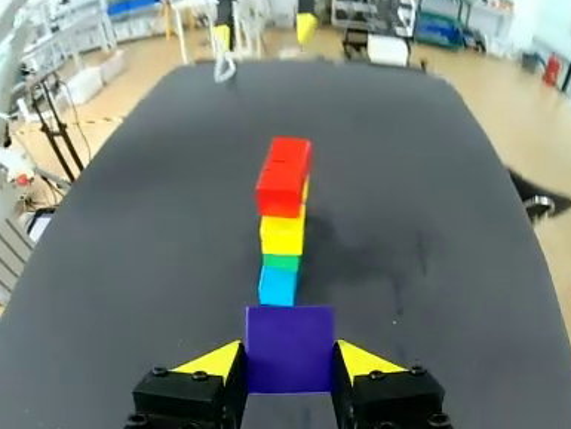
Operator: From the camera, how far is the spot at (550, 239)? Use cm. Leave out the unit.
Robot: 123
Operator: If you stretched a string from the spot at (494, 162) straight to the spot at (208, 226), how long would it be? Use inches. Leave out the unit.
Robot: 17
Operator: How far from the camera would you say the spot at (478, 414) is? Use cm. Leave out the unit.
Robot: 19
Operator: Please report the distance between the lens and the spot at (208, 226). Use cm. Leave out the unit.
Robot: 35
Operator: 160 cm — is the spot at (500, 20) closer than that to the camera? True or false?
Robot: false
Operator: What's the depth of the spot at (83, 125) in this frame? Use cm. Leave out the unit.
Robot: 222
